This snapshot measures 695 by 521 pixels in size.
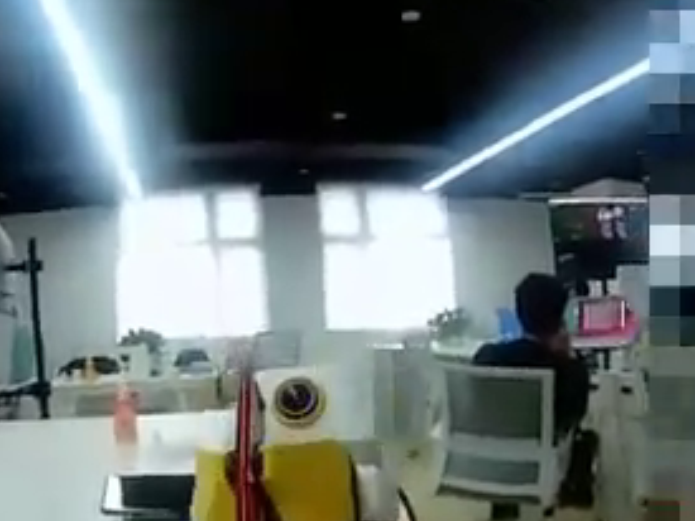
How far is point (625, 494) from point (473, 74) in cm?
275.2

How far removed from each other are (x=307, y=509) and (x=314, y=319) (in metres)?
5.203

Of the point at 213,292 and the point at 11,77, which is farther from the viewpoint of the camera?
the point at 213,292

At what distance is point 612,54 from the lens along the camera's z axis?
3.091 m

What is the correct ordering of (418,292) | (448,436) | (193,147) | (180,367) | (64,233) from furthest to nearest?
1. (418,292)
2. (64,233)
3. (193,147)
4. (180,367)
5. (448,436)

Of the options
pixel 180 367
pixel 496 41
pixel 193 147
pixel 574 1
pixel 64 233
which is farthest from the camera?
pixel 64 233

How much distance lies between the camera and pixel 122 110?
341.5cm

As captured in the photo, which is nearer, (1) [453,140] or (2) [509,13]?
(2) [509,13]

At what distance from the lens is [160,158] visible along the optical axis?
4368 mm

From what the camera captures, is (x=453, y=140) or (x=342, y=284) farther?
(x=342, y=284)

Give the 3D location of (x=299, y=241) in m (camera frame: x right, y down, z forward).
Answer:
(-0.494, -0.198, 5.519)

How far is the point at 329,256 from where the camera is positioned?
554.5 cm

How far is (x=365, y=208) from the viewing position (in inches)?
227.08

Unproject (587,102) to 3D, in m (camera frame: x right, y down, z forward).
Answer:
(1.931, -1.297, 3.833)

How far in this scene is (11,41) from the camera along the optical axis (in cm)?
230.2

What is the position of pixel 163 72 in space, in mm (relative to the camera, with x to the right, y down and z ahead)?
(-1100, -1208, 3051)

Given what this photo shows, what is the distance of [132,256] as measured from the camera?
5056 millimetres

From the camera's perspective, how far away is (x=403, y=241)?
18.951ft

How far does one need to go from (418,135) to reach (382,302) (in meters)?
1.839

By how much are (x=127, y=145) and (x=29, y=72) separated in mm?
1353

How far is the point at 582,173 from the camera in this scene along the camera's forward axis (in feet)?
18.194

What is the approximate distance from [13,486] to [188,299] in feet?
14.278

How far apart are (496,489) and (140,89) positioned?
10.214 ft
